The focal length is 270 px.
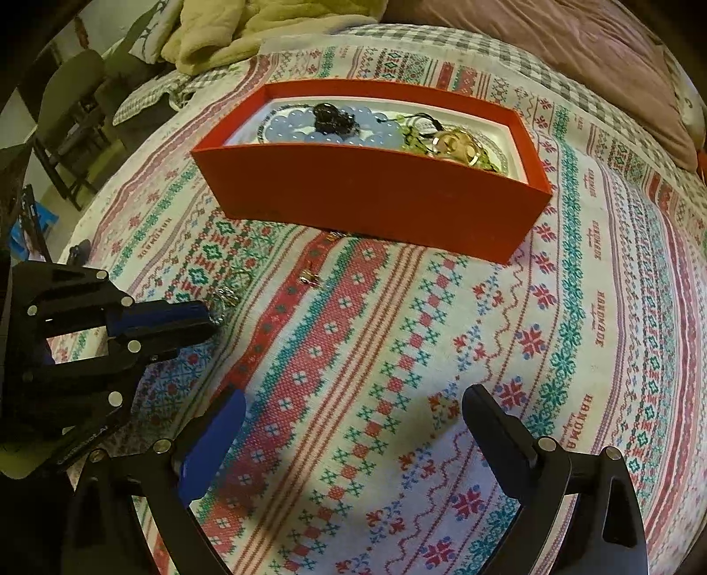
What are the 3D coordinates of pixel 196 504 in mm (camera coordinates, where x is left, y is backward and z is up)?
(81, -95, -98)

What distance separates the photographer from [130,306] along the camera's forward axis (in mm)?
106

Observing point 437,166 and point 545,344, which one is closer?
point 437,166

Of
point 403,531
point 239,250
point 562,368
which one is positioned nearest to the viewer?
point 403,531

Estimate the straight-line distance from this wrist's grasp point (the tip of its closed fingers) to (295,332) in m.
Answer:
0.040

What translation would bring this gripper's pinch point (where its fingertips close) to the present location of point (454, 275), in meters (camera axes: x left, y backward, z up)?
(-0.051, -0.006, 0.055)

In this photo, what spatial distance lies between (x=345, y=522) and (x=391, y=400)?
2.41 inches

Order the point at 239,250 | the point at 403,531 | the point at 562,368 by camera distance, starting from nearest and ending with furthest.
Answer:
the point at 403,531 < the point at 562,368 < the point at 239,250

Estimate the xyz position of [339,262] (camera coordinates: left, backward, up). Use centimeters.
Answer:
(0.8, -14.5, 2.7)

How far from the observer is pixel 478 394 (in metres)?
0.096

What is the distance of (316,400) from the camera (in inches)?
4.70

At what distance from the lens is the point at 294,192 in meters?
0.129

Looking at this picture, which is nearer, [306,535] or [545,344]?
[306,535]

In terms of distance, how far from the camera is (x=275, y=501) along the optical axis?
3.91 inches

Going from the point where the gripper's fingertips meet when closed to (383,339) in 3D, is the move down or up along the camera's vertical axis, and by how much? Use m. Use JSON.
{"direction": "up", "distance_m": 0.023}

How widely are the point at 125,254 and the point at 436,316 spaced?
239 mm

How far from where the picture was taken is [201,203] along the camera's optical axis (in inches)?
6.66

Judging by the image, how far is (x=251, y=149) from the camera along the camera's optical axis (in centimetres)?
10.5

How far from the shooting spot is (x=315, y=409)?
118mm

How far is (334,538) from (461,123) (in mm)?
241

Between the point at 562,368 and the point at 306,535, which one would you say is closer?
the point at 306,535

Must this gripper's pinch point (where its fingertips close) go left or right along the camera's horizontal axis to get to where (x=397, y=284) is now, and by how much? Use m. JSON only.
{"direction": "right", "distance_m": 0.021}

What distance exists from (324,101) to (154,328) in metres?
0.176

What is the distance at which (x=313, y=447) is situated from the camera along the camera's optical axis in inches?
4.34

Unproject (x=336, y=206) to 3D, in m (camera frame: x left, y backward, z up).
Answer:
(0.009, -0.133, 0.054)

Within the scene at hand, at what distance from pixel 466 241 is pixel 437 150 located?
5.2 cm

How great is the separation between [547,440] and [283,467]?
10.7cm
